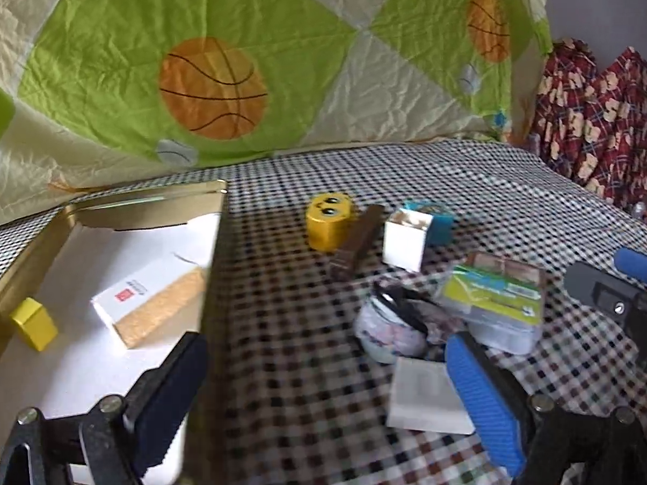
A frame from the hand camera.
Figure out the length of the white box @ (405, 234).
around 48 mm
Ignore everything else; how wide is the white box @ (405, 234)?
around 33 mm
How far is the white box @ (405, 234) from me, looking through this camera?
around 246 mm
